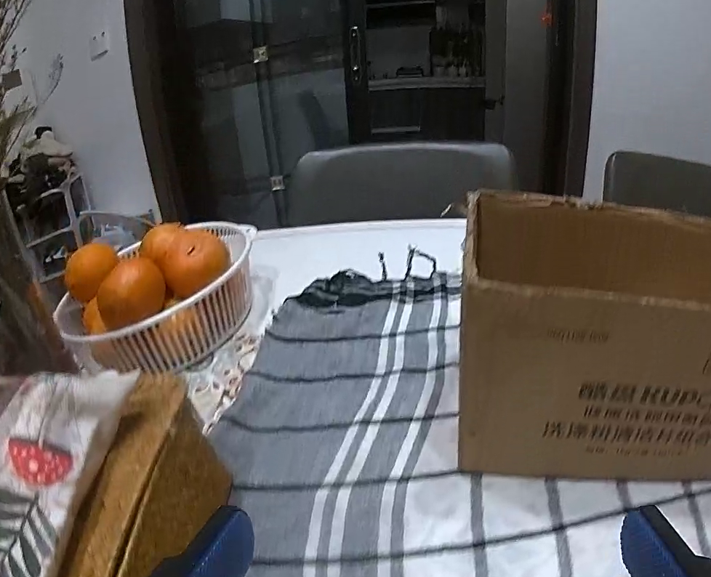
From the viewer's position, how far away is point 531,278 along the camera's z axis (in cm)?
34.3

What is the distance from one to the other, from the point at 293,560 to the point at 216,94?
1640 mm

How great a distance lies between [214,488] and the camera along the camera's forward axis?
271 mm

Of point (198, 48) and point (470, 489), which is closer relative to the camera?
point (470, 489)

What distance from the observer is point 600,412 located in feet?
0.724

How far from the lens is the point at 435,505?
262 millimetres

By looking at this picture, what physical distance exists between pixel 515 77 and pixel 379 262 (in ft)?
4.182

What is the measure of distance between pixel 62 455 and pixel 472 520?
24.6 centimetres

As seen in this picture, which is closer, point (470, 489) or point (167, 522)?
point (167, 522)

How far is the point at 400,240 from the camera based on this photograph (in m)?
0.626

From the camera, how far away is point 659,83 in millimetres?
1136

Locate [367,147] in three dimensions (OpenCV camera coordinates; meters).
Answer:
(0.013, -0.232, 0.711)

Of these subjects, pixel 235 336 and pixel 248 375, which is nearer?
pixel 248 375

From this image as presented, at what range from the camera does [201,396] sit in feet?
1.299

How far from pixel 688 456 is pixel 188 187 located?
1834 mm

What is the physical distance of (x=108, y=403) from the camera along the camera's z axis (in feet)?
0.709

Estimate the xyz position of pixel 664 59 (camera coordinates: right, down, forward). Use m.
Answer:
(0.941, -0.836, 1.088)
